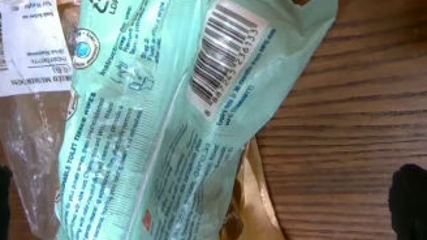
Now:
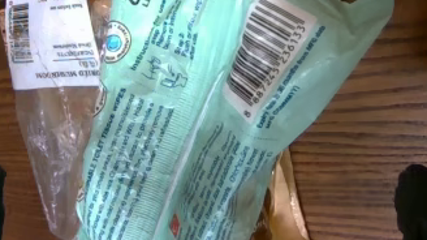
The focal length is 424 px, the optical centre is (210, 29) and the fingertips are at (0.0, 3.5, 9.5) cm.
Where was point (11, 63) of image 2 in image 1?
out of view
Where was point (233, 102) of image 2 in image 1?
[195, 102]
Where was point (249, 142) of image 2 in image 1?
[210, 139]
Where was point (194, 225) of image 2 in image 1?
[164, 218]
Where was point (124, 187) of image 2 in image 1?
[98, 186]
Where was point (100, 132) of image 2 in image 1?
[73, 135]
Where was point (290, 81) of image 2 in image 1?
[245, 81]
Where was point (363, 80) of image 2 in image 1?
[320, 76]
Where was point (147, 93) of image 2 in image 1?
[116, 96]
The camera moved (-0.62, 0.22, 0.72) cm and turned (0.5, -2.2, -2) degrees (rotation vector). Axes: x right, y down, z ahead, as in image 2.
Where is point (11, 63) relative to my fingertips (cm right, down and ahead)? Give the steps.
Match in image 1: out of view, so can't triangulate
Depth by eye ≈ 17.3 cm
Right of the camera = (x - centre x) × depth / focal length = (11 - 210) × 17.3 / 424 = -8.1 cm
Down from the camera = (y - centre y) × depth / focal length = (63 - 29) × 17.3 / 424 = 1.4 cm
From the fingertips = (right, down, depth) - fingertips = (-8.1, 1.4, 17.3) - (0.0, 3.5, 9.5) = (-8.1, -2.1, 7.8) cm
Would the fingertips close on that exact spot? no
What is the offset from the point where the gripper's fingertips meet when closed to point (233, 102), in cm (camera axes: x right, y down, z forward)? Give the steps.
Match in image 1: (195, 102)
Lens distortion: small
Without the rotation = (195, 102) rotated by (-0.5, 2.2, 2) degrees = (209, 105)
Shift in x = 209 - 233 = -24 px
Pixels from centre = 209 - 210 = -1 px
Depth = (focal length × move right - pixels from centre × move ahead) / shift = (424 × (-0.62) - (-1) × 0.72) / (-24) = (-262.88 - (-0.72)) / (-24) = -262.16 / (-24) = 10.9 cm
Right of the camera = (x - centre x) × depth / focal length = (233 - 210) × 10.9 / 424 = 0.6 cm
Down from the camera = (y - centre y) × depth / focal length = (102 - 29) × 10.9 / 424 = 1.9 cm
From the fingertips = (right, down, depth) - fingertips = (0.6, 1.9, 10.9) - (0.0, 3.5, 9.5) = (0.6, -1.6, 1.4) cm
Would the fingertips close on that exact spot? no
